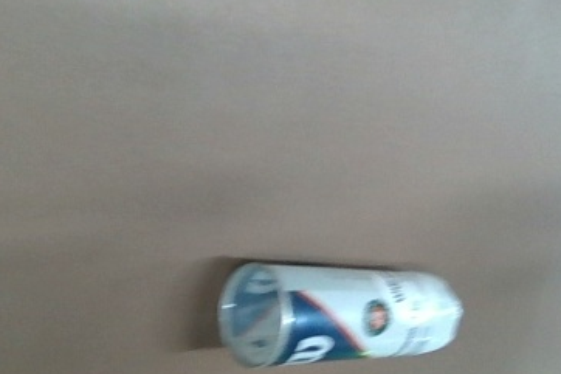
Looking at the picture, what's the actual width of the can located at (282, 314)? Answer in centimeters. It's about 6.9 cm across.
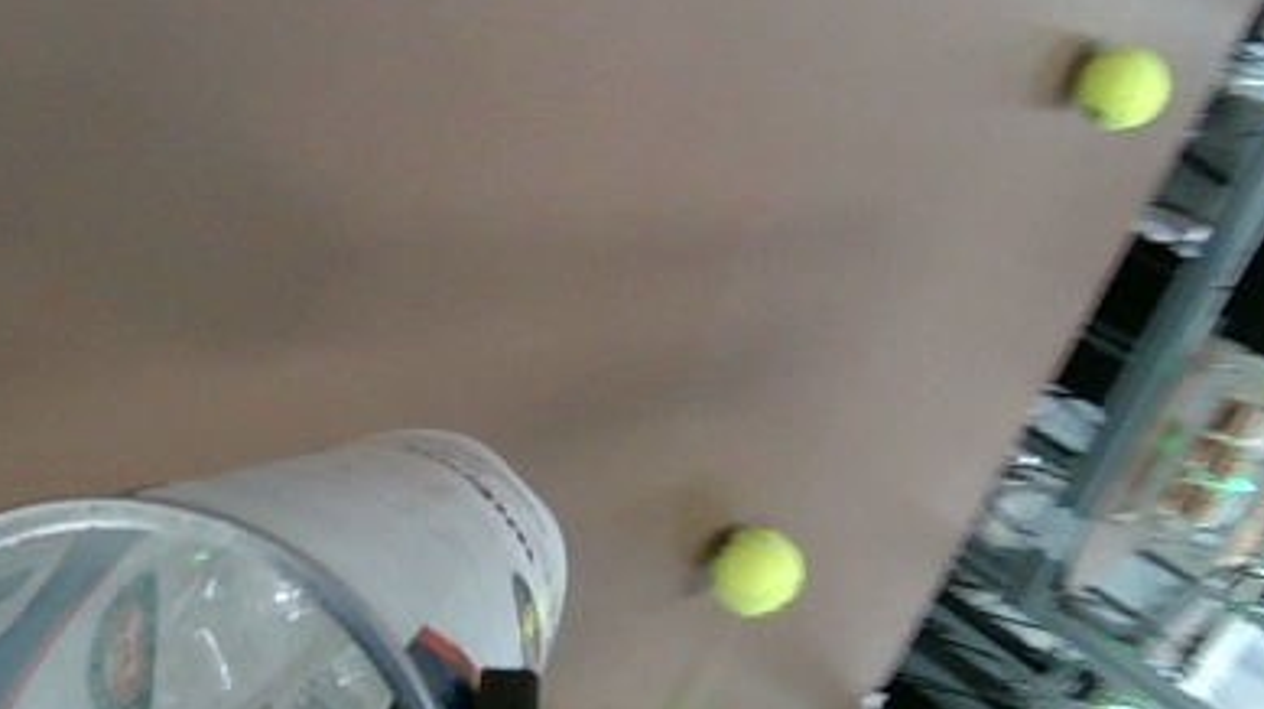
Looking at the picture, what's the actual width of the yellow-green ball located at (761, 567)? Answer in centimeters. It's about 7.0 cm across.
